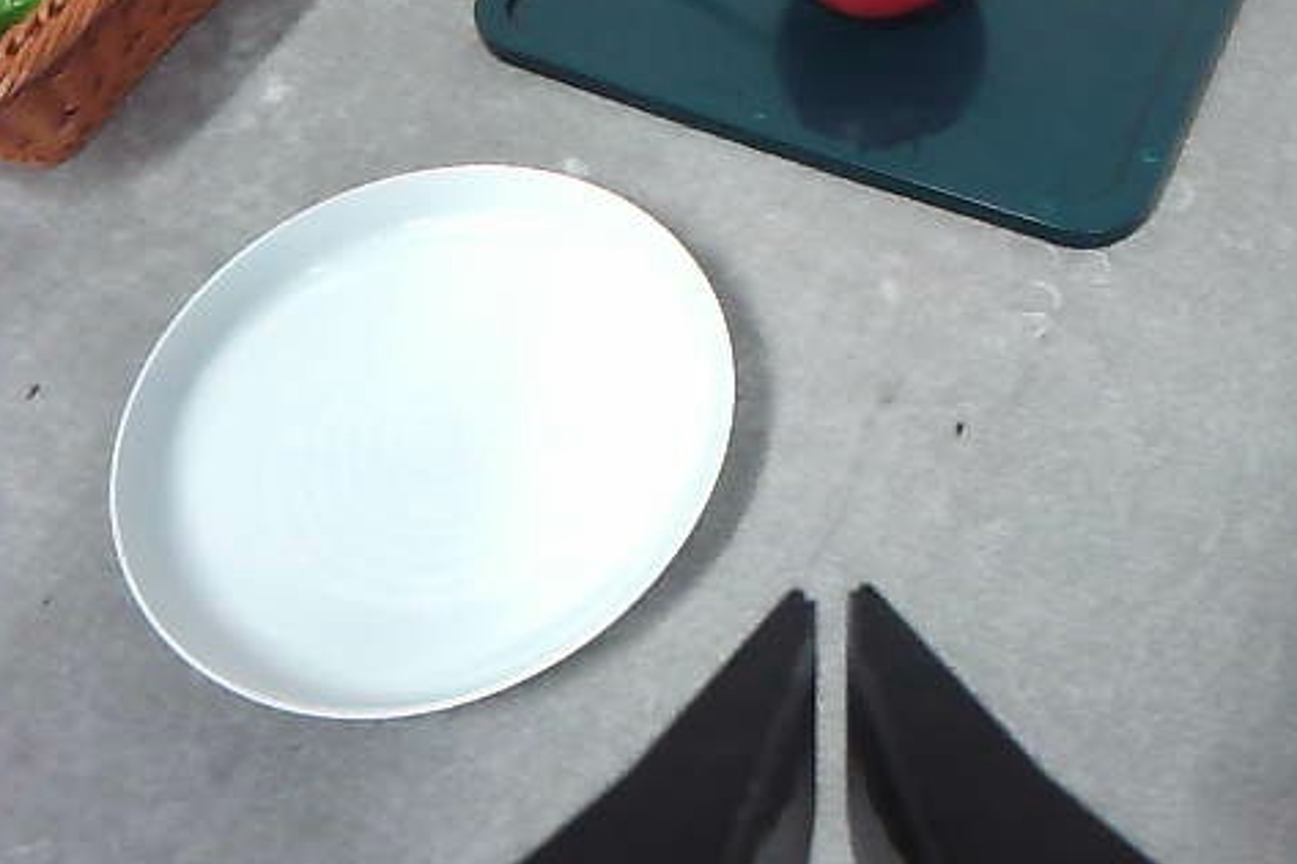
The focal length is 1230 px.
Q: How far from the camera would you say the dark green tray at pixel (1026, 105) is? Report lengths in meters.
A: About 0.438 m from the camera.
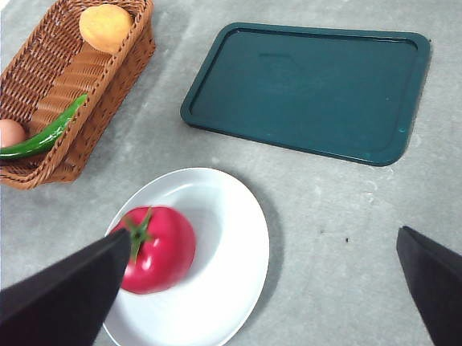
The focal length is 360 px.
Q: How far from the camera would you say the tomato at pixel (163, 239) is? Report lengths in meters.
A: About 0.311 m from the camera.
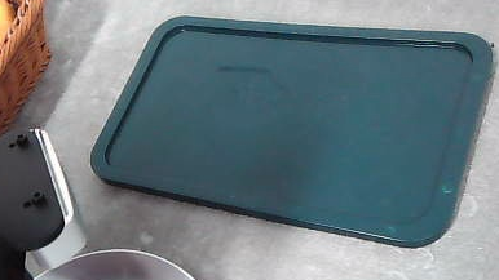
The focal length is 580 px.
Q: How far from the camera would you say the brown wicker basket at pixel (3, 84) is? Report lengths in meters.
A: About 0.470 m from the camera.
